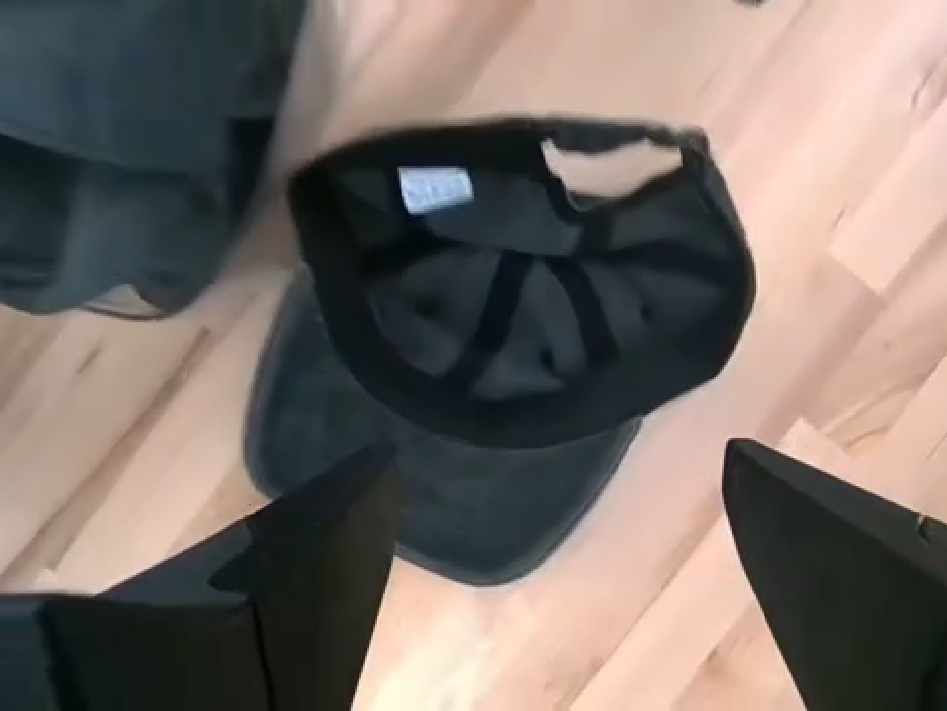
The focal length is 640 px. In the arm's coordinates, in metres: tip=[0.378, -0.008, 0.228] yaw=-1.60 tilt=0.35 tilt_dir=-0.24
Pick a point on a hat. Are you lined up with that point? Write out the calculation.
Hat: pixel (527, 305)
Going straight down, the gripper lands at: (497, 395)
Error right in the picture ≈ 0.015 m
Error up in the picture ≈ 0.046 m
Picture right, in the arm's axes = (cos(yaw), sin(yaw)) = (cos(-1.60), sin(-1.60)) = (-0.029, -1.000)
Picture up, in the arm's axes = (-sin(yaw), cos(yaw)) = (1.000, -0.029)
Move = error right × picture right + error up × picture up = 0.015 × (-0.029, -1.000) + 0.046 × (1.000, -0.029) = (0.046, -0.016) m
New position = tip + move = (0.378, -0.008) + (0.046, -0.016) = (0.424, -0.024) m
Distance to move = √(0.046² + (-0.016)²) = 0.049 m
Lined up (within 0.02 m)? 0.049 ≥ 0.02, so no
